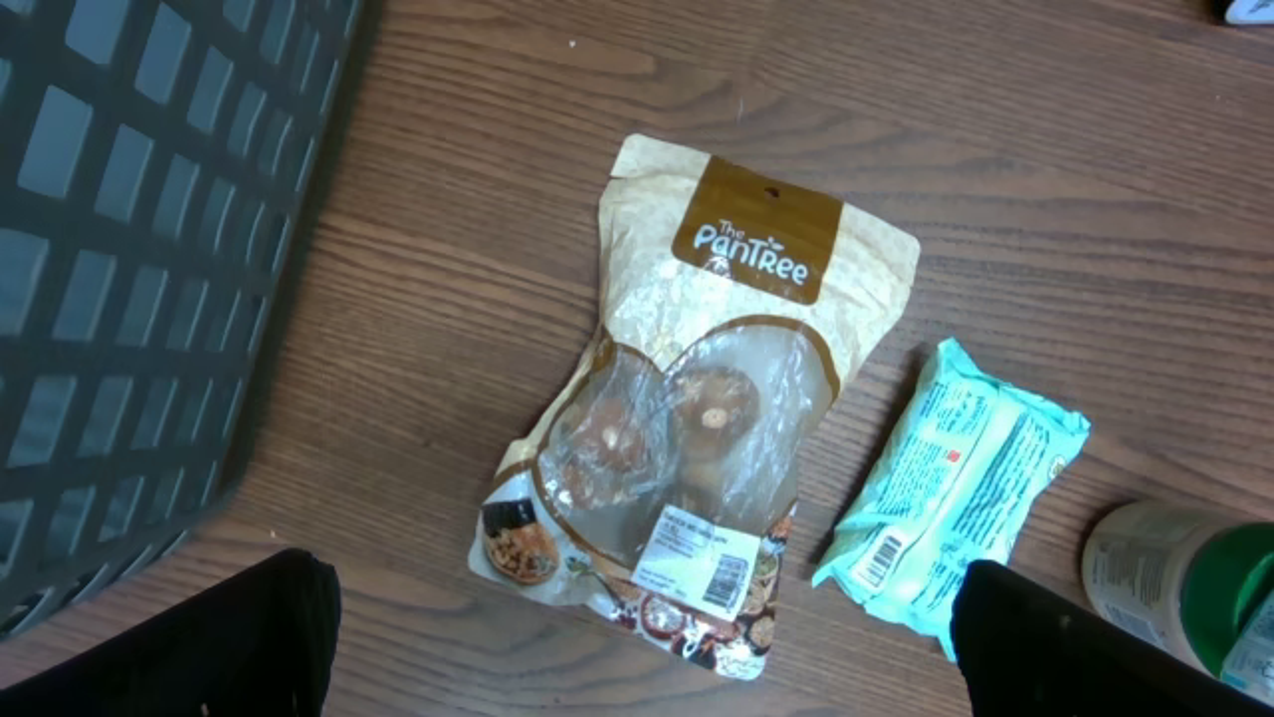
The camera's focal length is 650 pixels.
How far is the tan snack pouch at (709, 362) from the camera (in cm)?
30.3
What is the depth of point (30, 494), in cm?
17.6
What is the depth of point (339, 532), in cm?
31.6
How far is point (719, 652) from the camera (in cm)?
28.7
